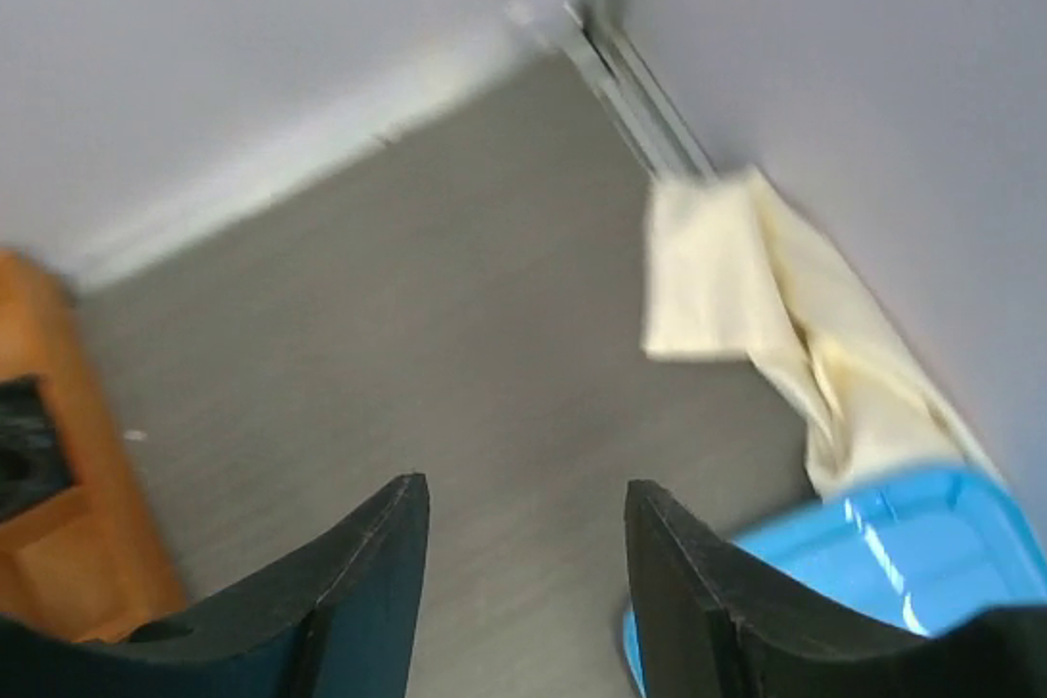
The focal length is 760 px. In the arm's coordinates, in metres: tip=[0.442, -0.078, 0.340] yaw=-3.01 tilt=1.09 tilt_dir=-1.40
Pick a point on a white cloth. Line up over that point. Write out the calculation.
White cloth: pixel (748, 282)
Where the gripper would land: (567, 545)
Gap right in the picture ~ 0.120 m
Gap up in the picture ~ 0.167 m
Picture right, in the arm's axes = (cos(yaw), sin(yaw)) = (cos(-3.01), sin(-3.01)) = (-0.991, -0.131)
Picture up, in the arm's axes = (-sin(yaw), cos(yaw)) = (0.131, -0.991)
Move = gap right * picture right + gap up * picture up = 0.120 * (-0.991, -0.131) + 0.167 * (0.131, -0.991) = (-0.097, -0.181) m
Target = tip + move = (0.442, -0.078) + (-0.097, -0.181) = (0.345, -0.259) m
Distance to move = sqrt((-0.097)**2 + (-0.181)**2) = 0.205 m
Lined up already (within 0.02 m)? 0.205 >= 0.02, so no
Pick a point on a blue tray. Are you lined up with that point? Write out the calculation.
Blue tray: pixel (919, 549)
Where the gripper would land: (567, 545)
Gap right in the picture ~ 0.205 m
Gap up in the picture ~ -0.003 m
Picture right, in the arm's axes = (cos(yaw), sin(yaw)) = (cos(-3.01), sin(-3.01)) = (-0.991, -0.131)
Picture up, in the arm's axes = (-sin(yaw), cos(yaw)) = (0.131, -0.991)
Move = gap right * picture right + gap up * picture up = 0.205 * (-0.991, -0.131) + (-0.003) * (0.131, -0.991) = (-0.204, -0.024) m
Target = tip + move = (0.442, -0.078) + (-0.204, -0.024) = (0.238, -0.102) m
Distance to move = sqrt((-0.204)**2 + (-0.024)**2) = 0.205 m
Lined up (within 0.02 m)? 0.205 >= 0.02, so no
